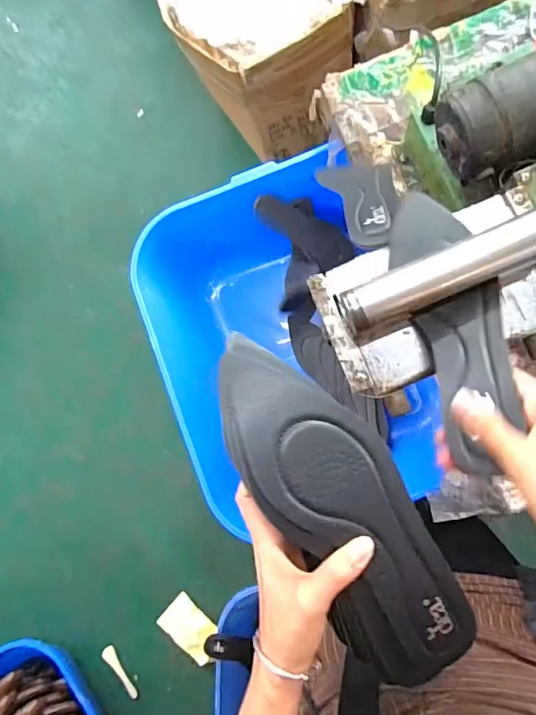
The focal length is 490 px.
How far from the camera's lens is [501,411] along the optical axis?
1.120 feet

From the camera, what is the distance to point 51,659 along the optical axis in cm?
121.6

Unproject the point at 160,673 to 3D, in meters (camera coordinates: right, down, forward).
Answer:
(-0.292, 0.852, 1.320)

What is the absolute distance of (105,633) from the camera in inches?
54.44

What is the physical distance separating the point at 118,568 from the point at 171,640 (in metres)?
0.256

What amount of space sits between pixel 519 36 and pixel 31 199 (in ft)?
4.270

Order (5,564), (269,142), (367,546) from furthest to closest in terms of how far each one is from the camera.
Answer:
(5,564) → (269,142) → (367,546)

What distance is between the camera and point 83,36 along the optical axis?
143.2 centimetres

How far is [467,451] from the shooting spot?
0.349 m

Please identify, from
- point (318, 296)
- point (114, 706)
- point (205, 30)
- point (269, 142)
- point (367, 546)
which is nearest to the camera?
point (367, 546)

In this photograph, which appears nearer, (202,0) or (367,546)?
(367,546)

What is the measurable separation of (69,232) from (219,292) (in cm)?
70.5

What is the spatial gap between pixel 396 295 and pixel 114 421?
1.232 m

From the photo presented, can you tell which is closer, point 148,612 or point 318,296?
point 318,296

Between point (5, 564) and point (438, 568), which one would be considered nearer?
point (438, 568)

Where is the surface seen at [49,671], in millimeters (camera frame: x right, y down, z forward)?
(-533, 766, 1194)

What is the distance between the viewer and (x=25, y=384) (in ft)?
4.917

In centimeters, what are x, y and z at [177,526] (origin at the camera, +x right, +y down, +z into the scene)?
(-25.8, 48.0, 138.9)

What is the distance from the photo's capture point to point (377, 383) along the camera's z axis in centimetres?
42.3

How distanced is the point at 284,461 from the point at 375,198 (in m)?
0.296

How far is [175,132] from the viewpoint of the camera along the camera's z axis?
139.2 cm

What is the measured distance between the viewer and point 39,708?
1.118 metres

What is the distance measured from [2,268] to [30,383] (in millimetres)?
350
